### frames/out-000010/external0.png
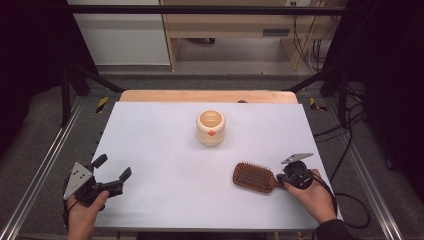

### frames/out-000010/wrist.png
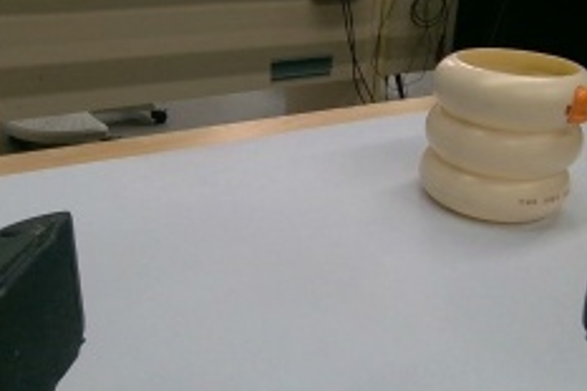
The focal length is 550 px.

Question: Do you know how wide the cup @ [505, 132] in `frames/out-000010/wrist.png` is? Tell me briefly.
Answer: About 0.097 m across.

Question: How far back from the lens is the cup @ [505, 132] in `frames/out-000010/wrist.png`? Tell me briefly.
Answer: Around 0.337 m.

